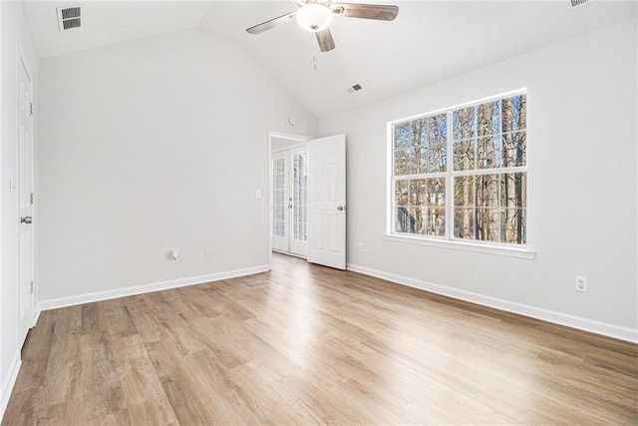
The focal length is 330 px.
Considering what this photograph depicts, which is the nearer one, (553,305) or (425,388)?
(425,388)

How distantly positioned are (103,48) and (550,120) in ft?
14.7

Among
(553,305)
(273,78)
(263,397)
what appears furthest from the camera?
(273,78)

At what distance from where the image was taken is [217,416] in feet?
5.49

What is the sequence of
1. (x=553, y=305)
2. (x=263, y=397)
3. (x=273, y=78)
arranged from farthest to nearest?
(x=273, y=78), (x=553, y=305), (x=263, y=397)

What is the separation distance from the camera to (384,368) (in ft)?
6.98

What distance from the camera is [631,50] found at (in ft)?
8.16

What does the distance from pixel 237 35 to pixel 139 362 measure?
12.8ft

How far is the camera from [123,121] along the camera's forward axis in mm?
3695

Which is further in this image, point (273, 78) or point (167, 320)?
point (273, 78)

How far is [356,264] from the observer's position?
15.9 ft

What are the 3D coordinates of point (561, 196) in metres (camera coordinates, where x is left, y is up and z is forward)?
(-2.08, 0.15, 2.85)

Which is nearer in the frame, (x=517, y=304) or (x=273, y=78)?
(x=517, y=304)

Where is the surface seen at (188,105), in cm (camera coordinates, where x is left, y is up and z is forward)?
(162, 134, 413)

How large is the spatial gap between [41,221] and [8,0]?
205 centimetres

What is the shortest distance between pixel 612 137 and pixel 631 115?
0.18m

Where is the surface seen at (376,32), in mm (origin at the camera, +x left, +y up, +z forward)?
(-597, 1879, 3467)

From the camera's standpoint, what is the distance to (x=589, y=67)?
2686 millimetres

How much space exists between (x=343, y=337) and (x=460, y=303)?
150cm

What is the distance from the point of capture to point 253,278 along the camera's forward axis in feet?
14.7

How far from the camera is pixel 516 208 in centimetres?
324

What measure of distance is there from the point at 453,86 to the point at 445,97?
0.44 feet

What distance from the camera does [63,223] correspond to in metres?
3.38
